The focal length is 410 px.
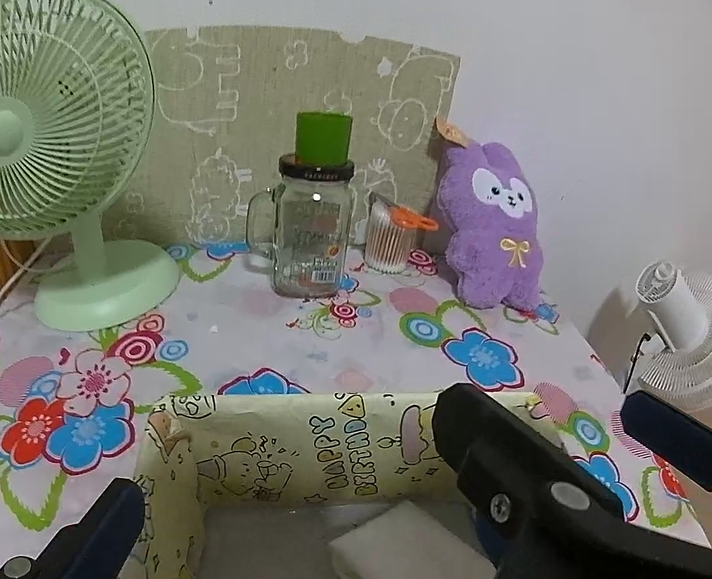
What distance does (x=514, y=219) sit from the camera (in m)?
0.453

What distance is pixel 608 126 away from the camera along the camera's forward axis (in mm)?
532

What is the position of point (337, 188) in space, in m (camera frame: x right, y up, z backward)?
(-0.015, 0.095, -0.371)

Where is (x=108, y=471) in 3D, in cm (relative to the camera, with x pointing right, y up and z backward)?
(-16.3, -11.5, -21.1)

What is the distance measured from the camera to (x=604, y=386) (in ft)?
1.248

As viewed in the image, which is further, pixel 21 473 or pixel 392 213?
pixel 392 213

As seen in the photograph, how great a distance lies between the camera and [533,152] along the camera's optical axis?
1.771 feet

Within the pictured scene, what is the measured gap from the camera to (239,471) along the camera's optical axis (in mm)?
180

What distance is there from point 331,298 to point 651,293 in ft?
1.824

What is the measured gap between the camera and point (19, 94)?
17.7 cm

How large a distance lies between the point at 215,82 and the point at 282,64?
0.260 ft

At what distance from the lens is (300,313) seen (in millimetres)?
398

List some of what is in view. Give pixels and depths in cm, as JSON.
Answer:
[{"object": "yellow cartoon-print box", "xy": [172, 564], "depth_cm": 12.2}, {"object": "jar", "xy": [308, 234], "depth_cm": 38.3}, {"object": "swab cup", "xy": [386, 241], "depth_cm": 47.9}, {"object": "folded cloth", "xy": [414, 572], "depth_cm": 15.2}, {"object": "plush toy", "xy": [494, 231], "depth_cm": 44.9}, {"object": "desk fan", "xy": [41, 163], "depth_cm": 21.4}]

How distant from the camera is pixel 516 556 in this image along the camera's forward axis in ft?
0.148

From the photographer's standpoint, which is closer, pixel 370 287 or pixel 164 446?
pixel 164 446

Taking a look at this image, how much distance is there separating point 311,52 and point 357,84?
0.223 feet

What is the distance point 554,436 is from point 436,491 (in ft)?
0.265

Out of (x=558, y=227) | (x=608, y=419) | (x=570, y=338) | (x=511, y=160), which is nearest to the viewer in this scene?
(x=608, y=419)
